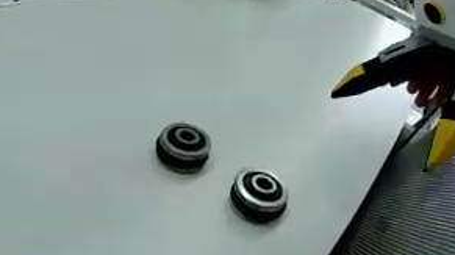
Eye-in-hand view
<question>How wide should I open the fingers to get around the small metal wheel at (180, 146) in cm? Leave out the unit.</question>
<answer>4.0</answer>
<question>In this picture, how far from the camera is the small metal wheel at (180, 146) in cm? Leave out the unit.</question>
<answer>25.4</answer>
